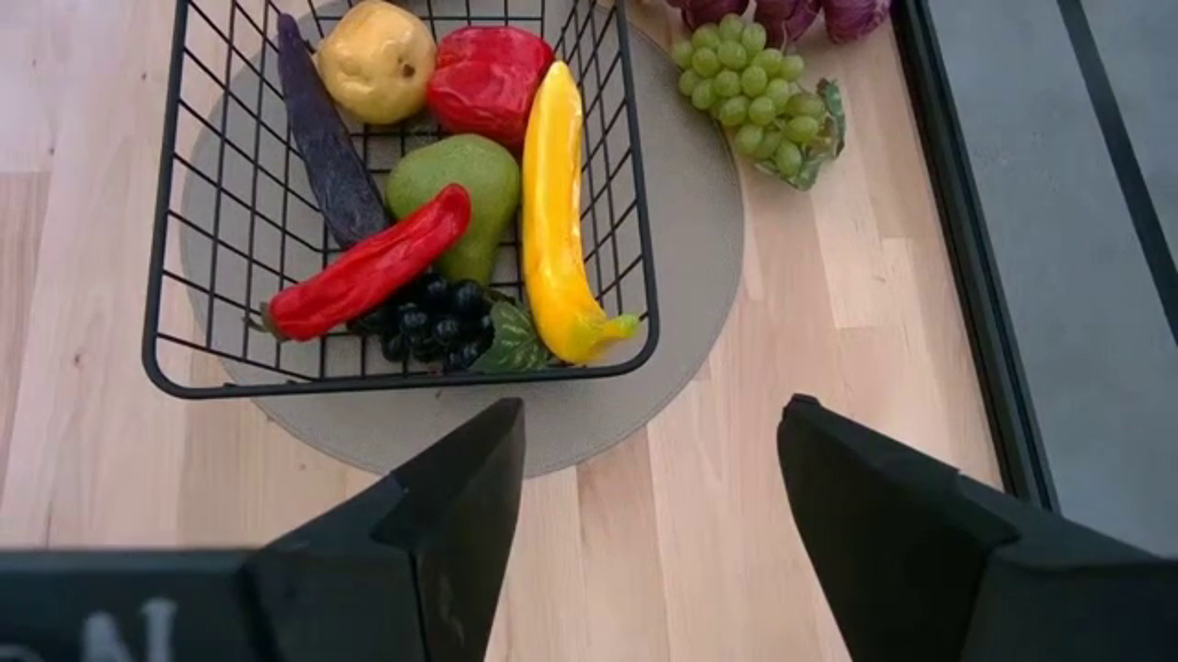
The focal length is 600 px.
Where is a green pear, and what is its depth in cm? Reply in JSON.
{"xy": [427, 173], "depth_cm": 33.9}
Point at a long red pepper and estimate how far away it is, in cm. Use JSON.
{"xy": [370, 267], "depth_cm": 31.7}
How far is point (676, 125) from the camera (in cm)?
45.2
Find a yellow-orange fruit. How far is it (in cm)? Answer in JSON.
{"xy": [372, 59], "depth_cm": 36.0}
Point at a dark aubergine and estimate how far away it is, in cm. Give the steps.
Pixel: (323, 127)
Edges: (293, 140), (340, 118)
Size in the image = sqrt((340 - 293)^2 + (140 - 118)^2) = 52 px
Physical size ≈ 3.1 cm
Distance from the camera = focal length * physical size / size in the image = 600 * 3.1 / 52 = 35.8 cm
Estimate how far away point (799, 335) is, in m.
0.42
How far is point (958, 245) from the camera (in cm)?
45.1
